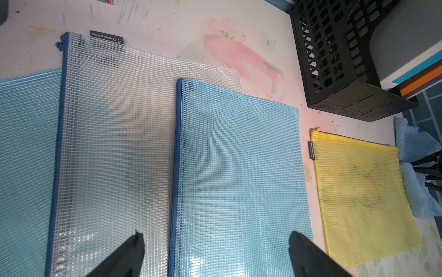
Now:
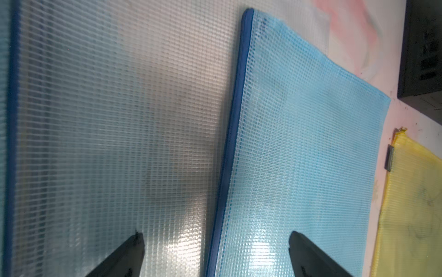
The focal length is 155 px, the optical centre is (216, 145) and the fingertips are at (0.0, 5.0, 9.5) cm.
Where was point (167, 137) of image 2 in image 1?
[138, 152]
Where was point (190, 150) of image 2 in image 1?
[153, 158]
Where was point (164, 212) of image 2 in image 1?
[139, 195]
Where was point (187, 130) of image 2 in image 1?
[150, 147]
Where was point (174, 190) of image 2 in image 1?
[145, 182]
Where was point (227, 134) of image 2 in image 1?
[174, 147]
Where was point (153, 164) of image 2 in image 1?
[131, 167]
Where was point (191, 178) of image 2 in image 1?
[155, 174]
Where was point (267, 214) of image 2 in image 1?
[213, 194]
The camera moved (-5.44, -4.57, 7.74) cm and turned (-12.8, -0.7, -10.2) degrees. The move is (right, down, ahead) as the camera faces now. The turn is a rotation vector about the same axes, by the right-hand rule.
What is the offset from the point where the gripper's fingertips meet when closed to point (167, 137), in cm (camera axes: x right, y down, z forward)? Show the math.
Same point in image 1: (138, 152)
Lens distortion: small
With the camera's turn undone = (138, 152) rotated by (12.8, 0.7, 10.2) degrees = (142, 103)
Shift in y = 103 − 137 = -34 px
Pixels from centre = 103 − 145 = -42 px
Depth = (focal length × move down − pixels from centre × move ahead) ÷ shift = (155 × (-4.57) − (-42) × 7.74) ÷ (-34) = (-708.35 − (-325.08)) ÷ (-34) = -383.27 ÷ (-34) = 11.3 cm
Right of the camera = (x − centre x) × depth ÷ focal length = (167 − 216) × 11.3 ÷ 155 = -3.6 cm
Down from the camera = (y − centre y) × depth ÷ focal length = (137 − 145) × 11.3 ÷ 155 = -0.6 cm
Offset = (right, down, depth) − fingertips = (-3.6, -0.6, 11.3) − (0.0, 5.0, 9.5) = (-3.6, -5.6, 1.8) cm
Between the fingers? no
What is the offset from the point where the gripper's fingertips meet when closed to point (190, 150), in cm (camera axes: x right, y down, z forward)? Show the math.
Same point in image 1: (153, 158)
Lens distortion: small
With the camera's turn undone = (153, 158) rotated by (12.8, 0.7, 10.2) degrees = (156, 112)
Shift in y = 112 − 150 = -38 px
Pixels from centre = 112 − 145 = -33 px
Depth = (focal length × move down − pixels from centre × move ahead) ÷ shift = (155 × (-4.57) − (-33) × 7.74) ÷ (-38) = (-708.35 − (-255.42)) ÷ (-38) = -452.93 ÷ (-38) = 11.9 cm
Right of the camera = (x − centre x) × depth ÷ focal length = (190 − 216) × 11.9 ÷ 155 = -2.0 cm
Down from the camera = (y − centre y) × depth ÷ focal length = (150 − 145) × 11.9 ÷ 155 = 0.4 cm
Offset = (right, down, depth) − fingertips = (-2.0, 0.4, 11.9) − (0.0, 5.0, 9.5) = (-2.0, -4.6, 2.4) cm
Between the fingers? no
